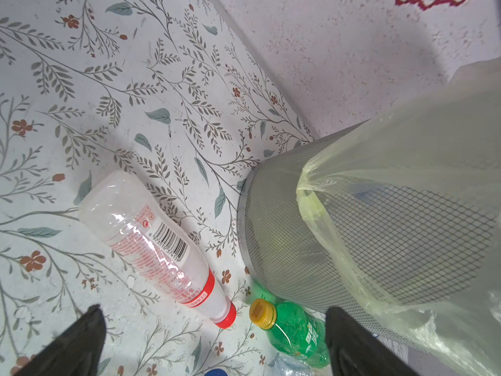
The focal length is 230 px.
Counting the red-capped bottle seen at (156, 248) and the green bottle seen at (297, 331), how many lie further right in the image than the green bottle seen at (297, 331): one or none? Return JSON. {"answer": "none"}
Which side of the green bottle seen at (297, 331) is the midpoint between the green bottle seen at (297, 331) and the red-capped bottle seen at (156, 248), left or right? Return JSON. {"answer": "left"}
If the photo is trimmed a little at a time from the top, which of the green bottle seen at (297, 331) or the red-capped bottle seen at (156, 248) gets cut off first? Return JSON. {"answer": "the red-capped bottle"}
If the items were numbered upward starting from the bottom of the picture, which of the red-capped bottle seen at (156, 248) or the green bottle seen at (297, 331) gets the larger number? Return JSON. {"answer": "the red-capped bottle"}
